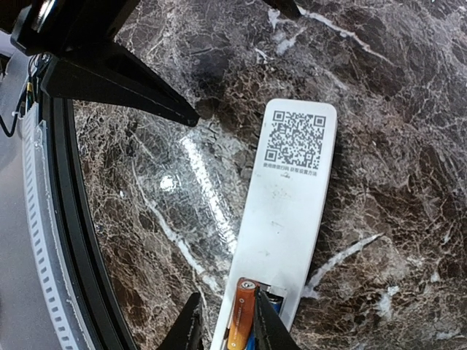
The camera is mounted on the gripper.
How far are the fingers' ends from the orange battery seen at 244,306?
1.3 cm.
